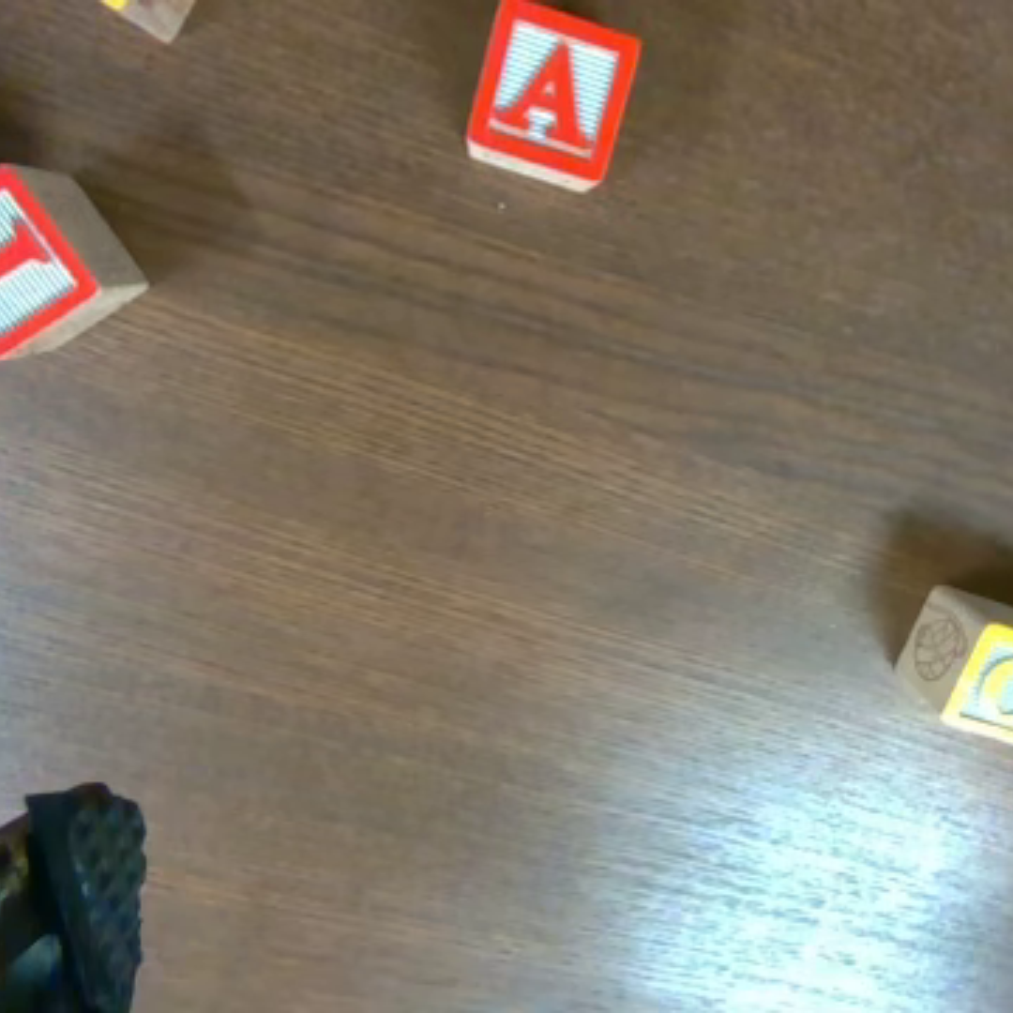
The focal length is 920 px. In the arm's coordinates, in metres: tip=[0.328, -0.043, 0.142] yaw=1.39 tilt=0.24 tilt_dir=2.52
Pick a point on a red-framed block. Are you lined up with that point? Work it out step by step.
Red-framed block: at (18, 257)
Where the gripper would land: (528, 499)
Gap right in the image ≈ -0.106 m
Gap up in the image ≈ 0.060 m
Image right, in the arm's axes = (cos(yaw), sin(yaw)) = (cos(1.39), sin(1.39)) = (0.180, 0.984)
Image up, in the arm's axes = (-sin(yaw), cos(yaw)) = (-0.984, 0.180)
Move = gap right × image right + gap up × image up = -0.106 × (0.180, 0.984) + 0.060 × (-0.984, 0.180) = (-0.078, -0.094) m
New position = tip + move = (0.328, -0.043) + (-0.078, -0.094) = (0.250, -0.137) m
Distance to move = √((-0.078)² + (-0.094)²) = 0.122 m
Lined up (within 0.02 m)? 0.122 ≥ 0.02, so no
